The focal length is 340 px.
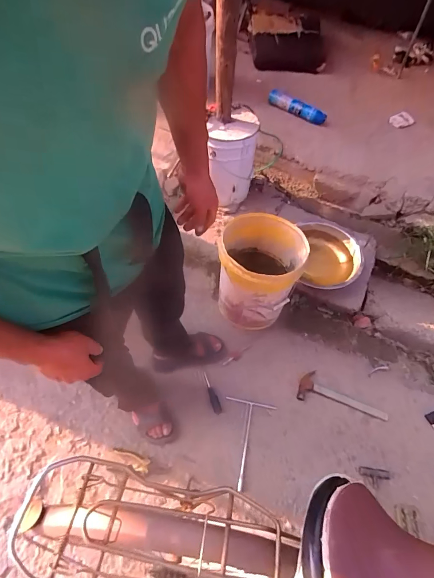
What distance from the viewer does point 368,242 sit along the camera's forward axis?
1713 millimetres

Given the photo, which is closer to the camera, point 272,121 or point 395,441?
point 395,441

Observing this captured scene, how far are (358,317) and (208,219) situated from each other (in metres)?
1.060

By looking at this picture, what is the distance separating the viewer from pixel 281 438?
1.197 meters

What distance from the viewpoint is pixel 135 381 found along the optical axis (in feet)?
3.903

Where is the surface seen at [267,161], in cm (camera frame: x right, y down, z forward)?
(27.2, -68.9, 186.0)

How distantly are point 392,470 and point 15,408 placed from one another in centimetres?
132.5

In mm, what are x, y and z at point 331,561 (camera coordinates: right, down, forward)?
(128, 305, 370)

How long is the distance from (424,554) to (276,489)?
31.53 inches

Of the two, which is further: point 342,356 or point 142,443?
point 342,356

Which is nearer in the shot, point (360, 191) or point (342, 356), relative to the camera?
point (342, 356)

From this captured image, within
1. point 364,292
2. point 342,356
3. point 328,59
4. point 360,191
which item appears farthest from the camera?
point 328,59

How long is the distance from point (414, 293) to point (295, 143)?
103.3cm

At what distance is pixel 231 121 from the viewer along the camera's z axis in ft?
5.119

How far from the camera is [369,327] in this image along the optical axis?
4.916 feet

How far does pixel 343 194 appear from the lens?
1.861m

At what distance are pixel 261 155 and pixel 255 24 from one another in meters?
1.137

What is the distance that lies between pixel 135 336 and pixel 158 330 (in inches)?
4.15

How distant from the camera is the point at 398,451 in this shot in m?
1.179

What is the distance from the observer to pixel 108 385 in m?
1.119

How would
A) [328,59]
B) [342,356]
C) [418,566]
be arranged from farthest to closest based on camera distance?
1. [328,59]
2. [342,356]
3. [418,566]

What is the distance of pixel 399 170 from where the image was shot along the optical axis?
1.792 m

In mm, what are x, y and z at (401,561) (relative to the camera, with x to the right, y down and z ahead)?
(206, 304, 368)
